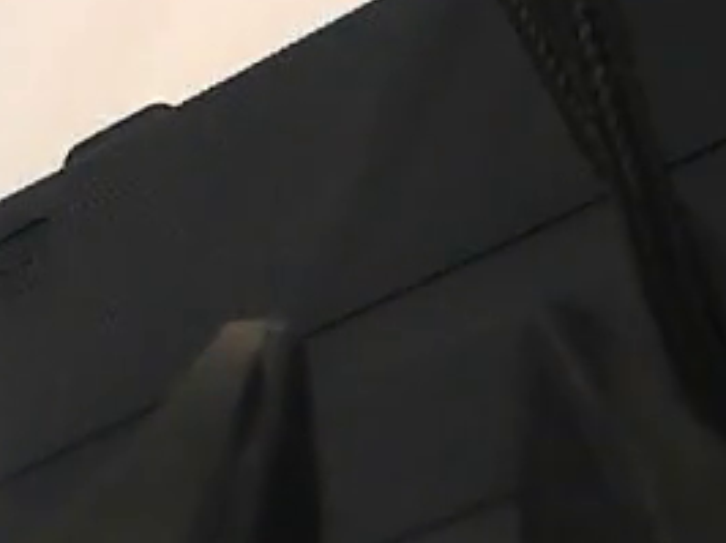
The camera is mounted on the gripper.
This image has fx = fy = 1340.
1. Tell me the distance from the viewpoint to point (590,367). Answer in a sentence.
The distance from the camera to point (590,367) is 10.3 centimeters.
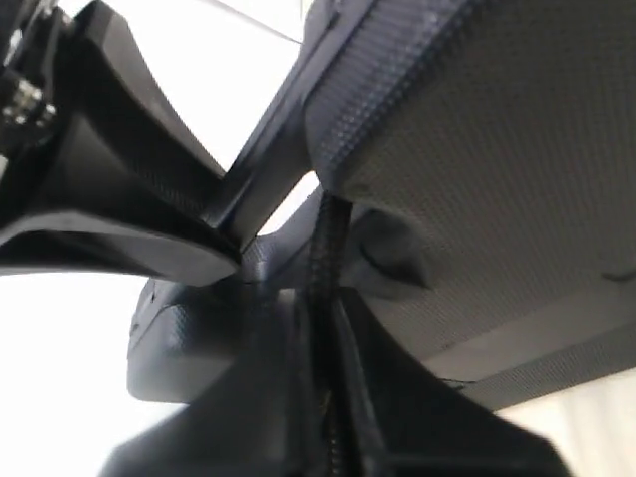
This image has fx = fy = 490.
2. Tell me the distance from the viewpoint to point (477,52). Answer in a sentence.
The distance from the camera to point (477,52) is 7.8 centimeters.
